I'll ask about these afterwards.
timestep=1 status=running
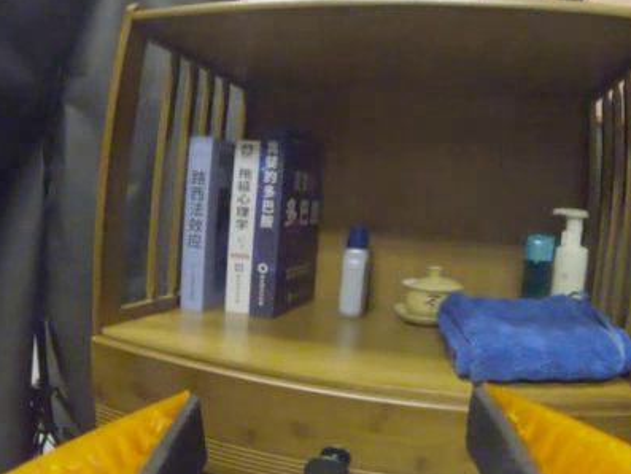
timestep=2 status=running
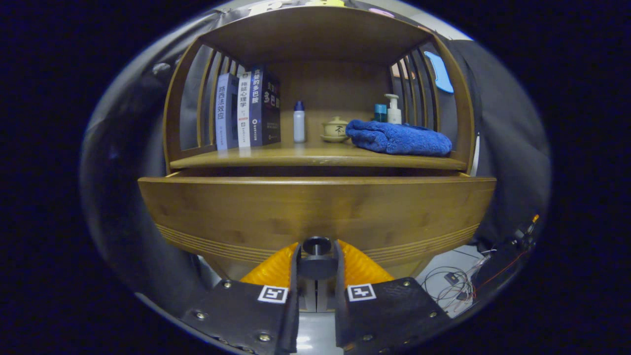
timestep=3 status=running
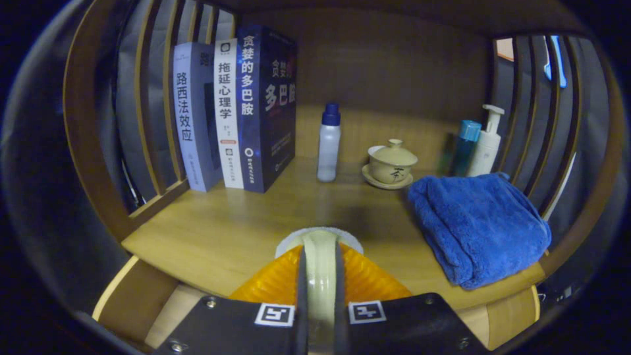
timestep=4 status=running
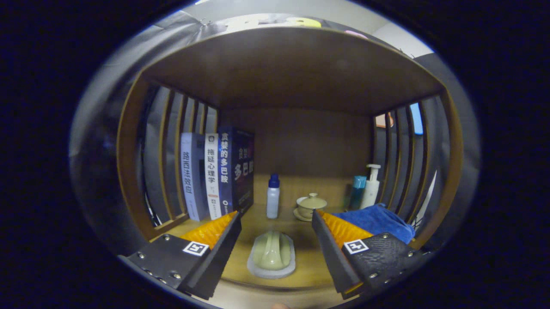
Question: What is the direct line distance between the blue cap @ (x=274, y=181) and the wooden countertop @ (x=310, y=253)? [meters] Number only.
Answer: 0.215

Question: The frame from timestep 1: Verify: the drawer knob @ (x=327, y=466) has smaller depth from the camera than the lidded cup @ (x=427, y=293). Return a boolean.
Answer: true

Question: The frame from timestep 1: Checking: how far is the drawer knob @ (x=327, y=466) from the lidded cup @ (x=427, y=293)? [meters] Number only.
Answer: 0.310

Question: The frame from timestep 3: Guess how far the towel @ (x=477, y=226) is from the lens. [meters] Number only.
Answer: 0.163

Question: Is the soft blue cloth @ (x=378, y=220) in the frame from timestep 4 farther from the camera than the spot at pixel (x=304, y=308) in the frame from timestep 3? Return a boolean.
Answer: true

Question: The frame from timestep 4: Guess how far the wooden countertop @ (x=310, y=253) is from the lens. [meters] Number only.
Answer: 0.207

